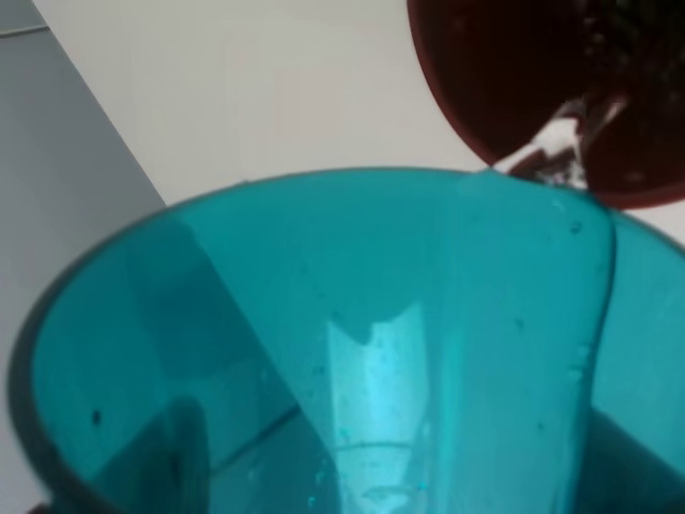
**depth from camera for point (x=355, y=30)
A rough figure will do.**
Around 269 millimetres.

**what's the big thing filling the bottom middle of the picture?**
it's a see-through teal cup.

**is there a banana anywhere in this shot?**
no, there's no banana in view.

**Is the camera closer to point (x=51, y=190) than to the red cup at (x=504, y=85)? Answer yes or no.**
No.

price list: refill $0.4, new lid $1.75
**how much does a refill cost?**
a refill costs $0.4.

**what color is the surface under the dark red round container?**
white

